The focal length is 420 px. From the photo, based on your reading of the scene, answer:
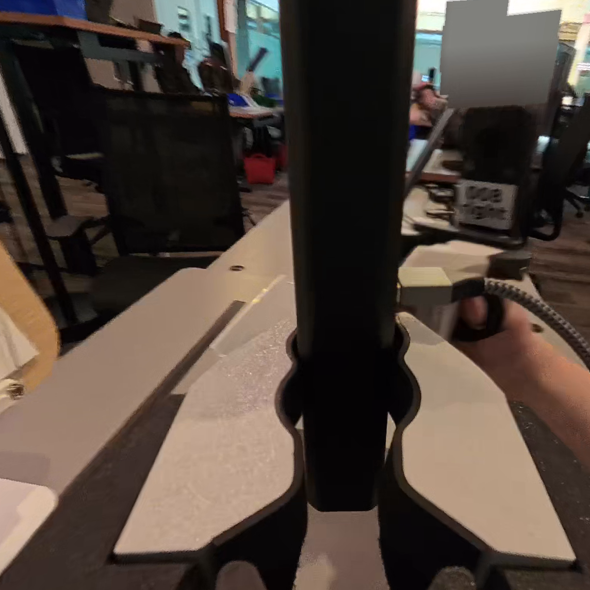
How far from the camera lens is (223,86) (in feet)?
13.987

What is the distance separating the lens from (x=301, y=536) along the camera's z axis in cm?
7.1

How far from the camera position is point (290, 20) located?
0.076 metres

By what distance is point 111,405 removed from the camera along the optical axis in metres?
0.521

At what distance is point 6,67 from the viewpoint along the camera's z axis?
2.267 metres

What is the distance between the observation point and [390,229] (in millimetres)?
87

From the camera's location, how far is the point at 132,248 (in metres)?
1.704

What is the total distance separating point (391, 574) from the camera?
1.005 feet

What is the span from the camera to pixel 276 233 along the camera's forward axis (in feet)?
4.045
